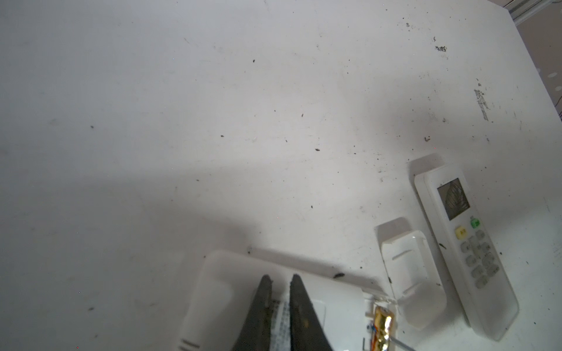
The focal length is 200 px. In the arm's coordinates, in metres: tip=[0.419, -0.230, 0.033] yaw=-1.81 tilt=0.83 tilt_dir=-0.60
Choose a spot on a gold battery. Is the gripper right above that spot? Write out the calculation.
Gold battery: at (383, 321)
Spot straight below the gripper: (273, 282)
Error right in the image: about 0.072 m
Error up in the image: about -0.025 m
Image right, in the arm's axes = (cos(yaw), sin(yaw)) = (cos(-1.81), sin(-1.81)) = (-0.237, -0.972)
Image up, in the arm's axes = (-sin(yaw), cos(yaw)) = (0.972, -0.237)
Move = error right * image right + error up * image up = 0.072 * (-0.237, -0.972) + (-0.025) * (0.972, -0.237) = (-0.041, -0.064) m
New position = tip + move = (0.419, -0.230) + (-0.041, -0.064) = (0.378, -0.294) m
Distance to move = sqrt((-0.041)^2 + (-0.064)^2) = 0.076 m
Lined up (within 0.02 m)? 0.076 >= 0.02, so no
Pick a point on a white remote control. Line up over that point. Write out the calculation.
White remote control: at (481, 280)
Spot straight below the gripper: (273, 282)
Error right in the image: about 0.176 m
Error up in the image: about -0.012 m
Image right, in the arm's axes = (cos(yaw), sin(yaw)) = (cos(-1.81), sin(-1.81)) = (-0.237, -0.972)
Image up, in the arm's axes = (-sin(yaw), cos(yaw)) = (0.972, -0.237)
Move = error right * image right + error up * image up = 0.176 * (-0.237, -0.972) + (-0.012) * (0.972, -0.237) = (-0.053, -0.168) m
New position = tip + move = (0.419, -0.230) + (-0.053, -0.168) = (0.366, -0.398) m
Distance to move = sqrt((-0.053)^2 + (-0.168)^2) = 0.176 m
Already lined up (within 0.02 m)? 0.176 >= 0.02, so no
